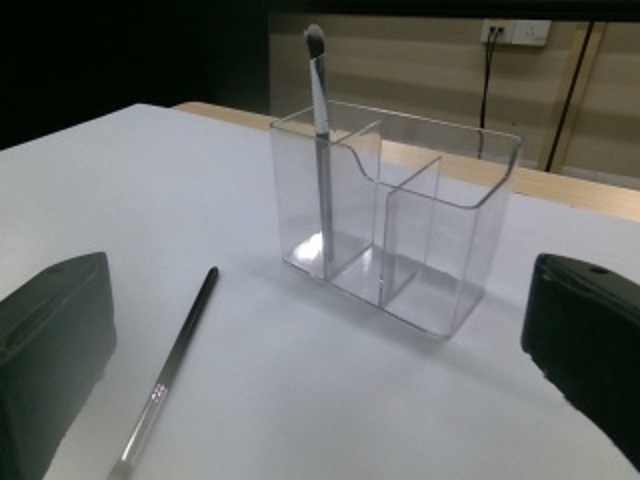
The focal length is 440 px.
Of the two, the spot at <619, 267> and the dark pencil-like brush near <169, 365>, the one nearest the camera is the dark pencil-like brush near <169, 365>.
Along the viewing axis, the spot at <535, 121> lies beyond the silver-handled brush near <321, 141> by 114 cm.
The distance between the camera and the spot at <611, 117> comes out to 127 cm.
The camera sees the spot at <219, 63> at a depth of 121 cm.
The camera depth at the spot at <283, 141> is 25 cm.
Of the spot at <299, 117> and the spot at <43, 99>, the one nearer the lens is the spot at <299, 117>.
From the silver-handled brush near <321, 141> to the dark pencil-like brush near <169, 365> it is 15 cm.
